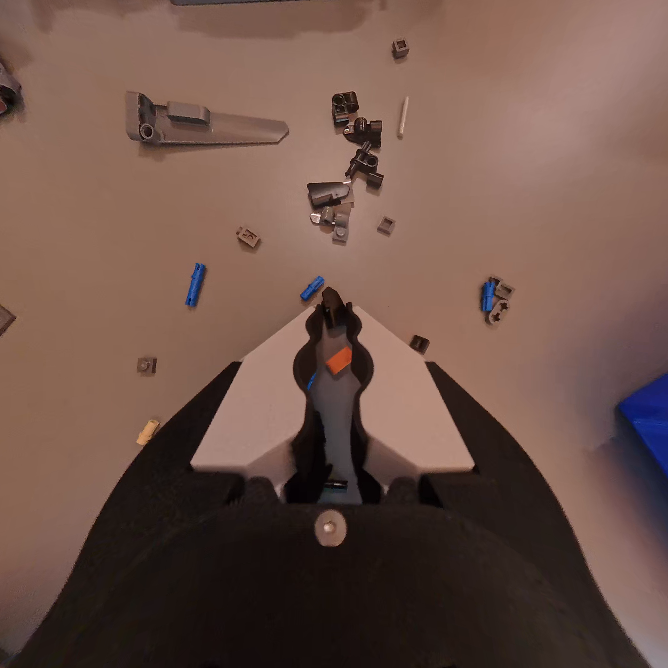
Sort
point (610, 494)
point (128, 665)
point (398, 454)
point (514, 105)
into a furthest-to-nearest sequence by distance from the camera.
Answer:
point (514, 105) > point (610, 494) > point (398, 454) > point (128, 665)

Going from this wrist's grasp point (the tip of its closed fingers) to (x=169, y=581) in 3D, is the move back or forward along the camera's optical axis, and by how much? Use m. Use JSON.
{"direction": "back", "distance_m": 0.109}

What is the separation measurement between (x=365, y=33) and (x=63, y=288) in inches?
9.27

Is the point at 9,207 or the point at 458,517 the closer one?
the point at 458,517

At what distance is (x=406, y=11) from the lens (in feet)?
0.576

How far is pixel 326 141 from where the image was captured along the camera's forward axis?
16.7 centimetres

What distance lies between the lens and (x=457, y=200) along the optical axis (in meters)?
0.164

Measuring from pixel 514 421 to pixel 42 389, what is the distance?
255mm

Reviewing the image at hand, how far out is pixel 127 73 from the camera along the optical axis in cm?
17.0

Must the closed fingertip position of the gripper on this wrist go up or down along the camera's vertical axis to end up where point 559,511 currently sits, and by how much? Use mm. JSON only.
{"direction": "down", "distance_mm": 50}

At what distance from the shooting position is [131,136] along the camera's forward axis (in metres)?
0.157

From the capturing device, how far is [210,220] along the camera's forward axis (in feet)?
0.531

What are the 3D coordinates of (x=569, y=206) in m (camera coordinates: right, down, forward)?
(0.137, -0.074, 0.164)

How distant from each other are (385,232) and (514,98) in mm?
117

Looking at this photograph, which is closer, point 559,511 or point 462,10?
point 559,511

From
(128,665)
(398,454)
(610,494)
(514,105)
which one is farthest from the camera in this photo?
(514,105)

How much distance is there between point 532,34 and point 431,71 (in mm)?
68

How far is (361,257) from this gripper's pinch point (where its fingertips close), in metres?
0.034

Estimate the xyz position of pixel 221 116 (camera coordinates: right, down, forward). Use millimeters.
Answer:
(-66, -128, 165)

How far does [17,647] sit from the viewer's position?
138 mm

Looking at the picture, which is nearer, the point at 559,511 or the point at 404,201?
the point at 559,511

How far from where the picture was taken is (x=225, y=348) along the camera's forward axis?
0.155 metres

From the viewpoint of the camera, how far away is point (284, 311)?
15.7 cm

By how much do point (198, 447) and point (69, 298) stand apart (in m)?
0.154

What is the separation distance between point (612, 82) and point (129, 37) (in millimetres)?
297

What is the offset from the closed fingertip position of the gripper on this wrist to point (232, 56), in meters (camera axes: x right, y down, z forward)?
(-0.063, -0.156, 0.020)

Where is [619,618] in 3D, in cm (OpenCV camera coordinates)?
(14.4, 14.3, 14.1)
